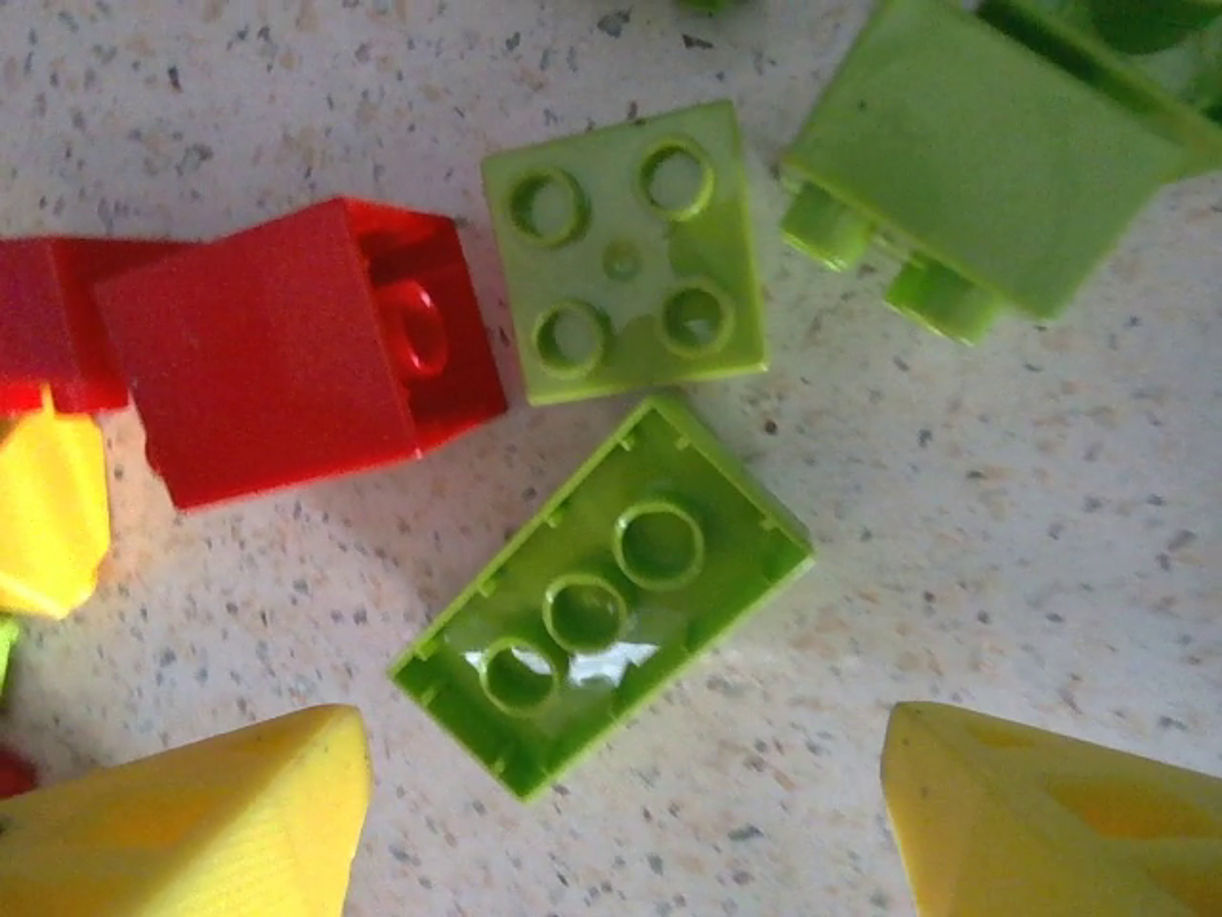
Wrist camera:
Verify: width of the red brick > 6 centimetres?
No.
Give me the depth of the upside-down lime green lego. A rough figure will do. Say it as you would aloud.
Eleven centimetres.
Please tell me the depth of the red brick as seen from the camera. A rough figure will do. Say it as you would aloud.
Nine centimetres.
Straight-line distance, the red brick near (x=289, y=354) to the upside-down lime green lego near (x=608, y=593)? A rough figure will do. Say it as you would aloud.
Five centimetres.
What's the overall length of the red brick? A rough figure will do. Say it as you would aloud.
Five centimetres.
